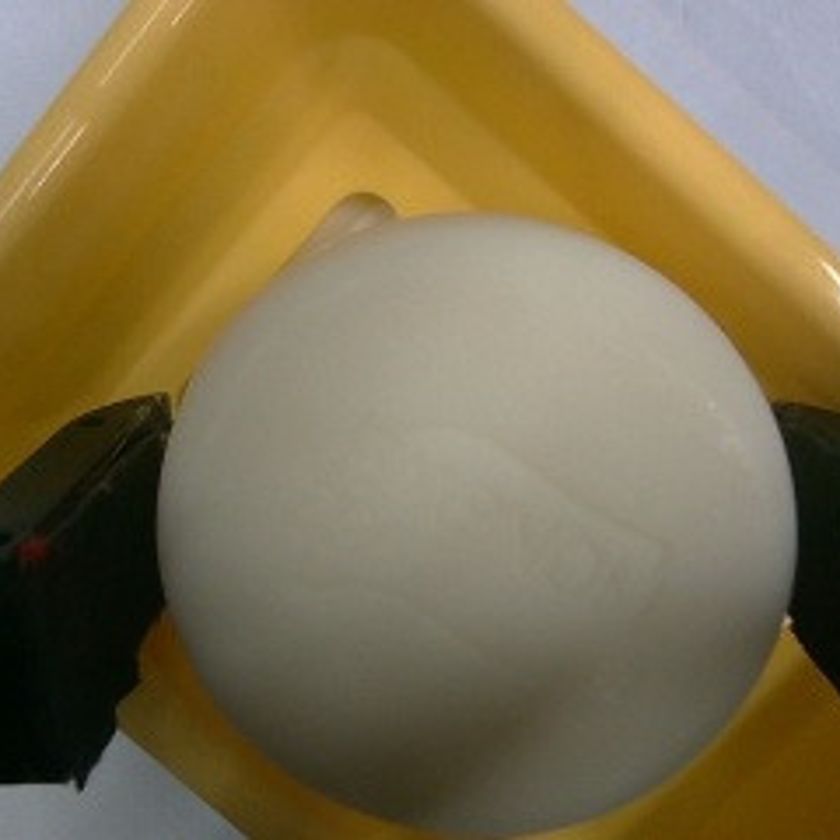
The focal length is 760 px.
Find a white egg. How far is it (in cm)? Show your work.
Position in the image: (474, 495)
Opposite edges: (162, 525), (792, 525)
Span in the image = 792 - 162 = 630 px
Actual span ≈ 6.2 cm
Depth = focal length * actual span / span in the image = 760 * 6.2 / 630 = 7.5 cm
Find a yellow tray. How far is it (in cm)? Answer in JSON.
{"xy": [243, 113], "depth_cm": 9.6}
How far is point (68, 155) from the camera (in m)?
0.081
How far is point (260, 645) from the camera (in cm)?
7.3
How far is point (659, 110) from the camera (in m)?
0.075
